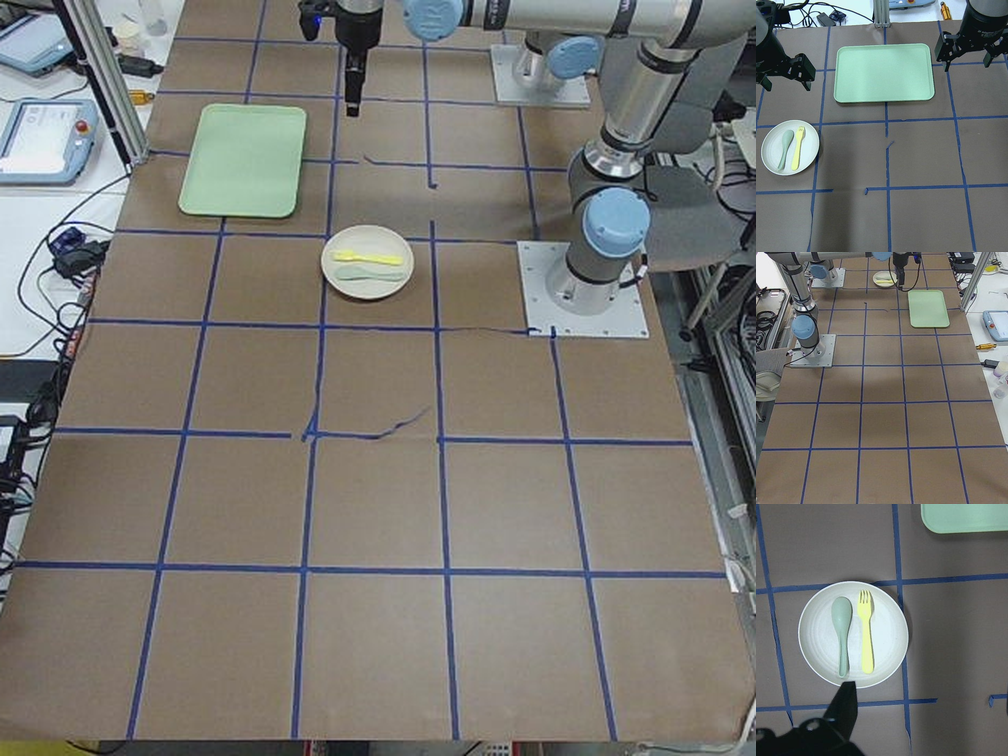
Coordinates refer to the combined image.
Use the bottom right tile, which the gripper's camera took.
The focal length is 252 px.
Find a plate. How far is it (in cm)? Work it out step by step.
Location: (887, 632)
Endpoints: (798, 634), (908, 634)
Span in the image = 908 - 798 = 110 px
True span ≈ 20.1 cm
Depth = focal length × true span / span in the image = 252 × 20.1 / 110 = 46.0 cm
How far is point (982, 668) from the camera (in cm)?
49.8
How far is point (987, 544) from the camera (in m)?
0.445
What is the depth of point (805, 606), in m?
0.470
